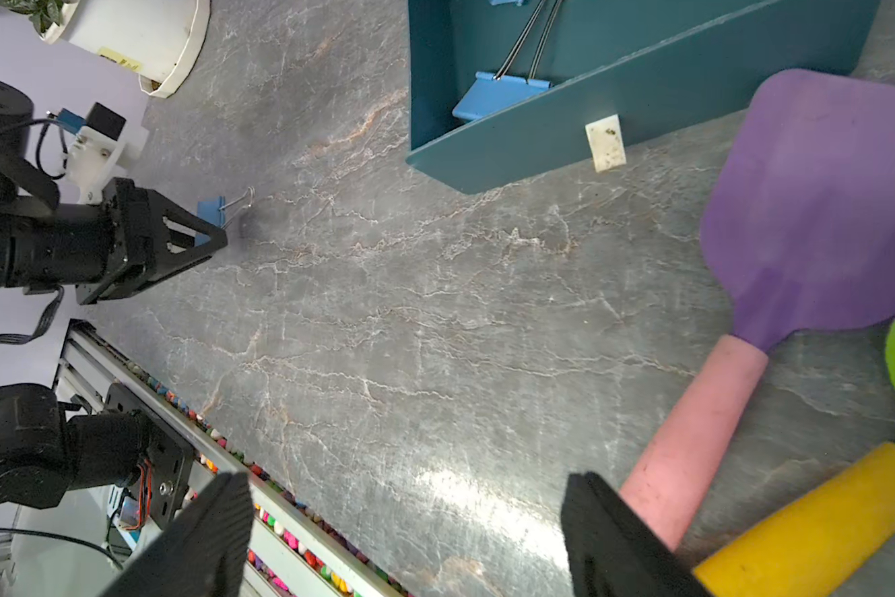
finger alignment to the purple shovel: right 6.6 inches, up 1.4 inches
the purple shovel range from camera: 6.5 inches
